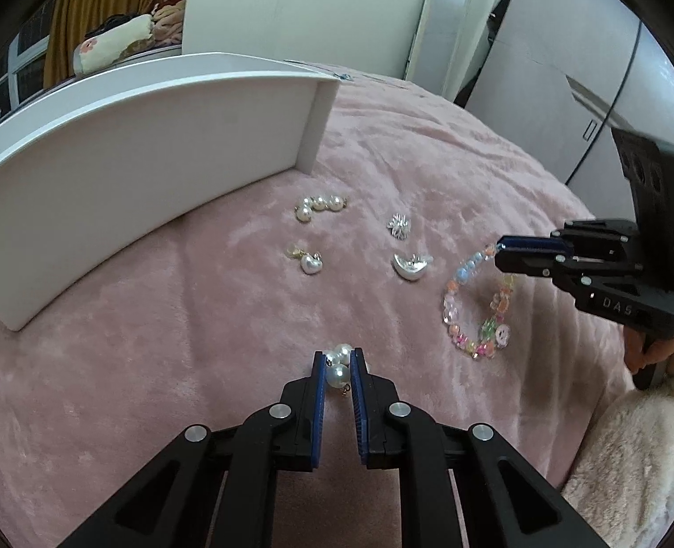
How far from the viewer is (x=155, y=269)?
13.8 cm

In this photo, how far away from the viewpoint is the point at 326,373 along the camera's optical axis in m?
0.11

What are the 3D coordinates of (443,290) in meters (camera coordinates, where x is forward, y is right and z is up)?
(0.192, 0.079, -0.012)

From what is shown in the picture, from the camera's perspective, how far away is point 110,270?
125mm

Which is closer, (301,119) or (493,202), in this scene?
(301,119)

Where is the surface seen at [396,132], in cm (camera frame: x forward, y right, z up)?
(35.2, 8.6, 20.6)

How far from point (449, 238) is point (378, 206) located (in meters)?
0.07

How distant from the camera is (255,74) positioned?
0.13m

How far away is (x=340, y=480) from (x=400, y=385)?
62 mm

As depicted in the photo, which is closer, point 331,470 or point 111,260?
point 331,470

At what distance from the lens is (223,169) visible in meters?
0.17

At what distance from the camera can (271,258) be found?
0.17 meters

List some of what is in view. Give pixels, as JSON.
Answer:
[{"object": "fluffy sleeve", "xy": [631, 450]}, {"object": "bracelet", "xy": [472, 304]}]

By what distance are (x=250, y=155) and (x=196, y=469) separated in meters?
0.20

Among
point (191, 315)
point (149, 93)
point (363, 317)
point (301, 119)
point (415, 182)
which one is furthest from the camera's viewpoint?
point (415, 182)

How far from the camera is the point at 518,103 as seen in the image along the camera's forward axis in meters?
1.17

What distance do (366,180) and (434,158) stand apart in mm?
139

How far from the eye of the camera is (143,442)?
0.08m
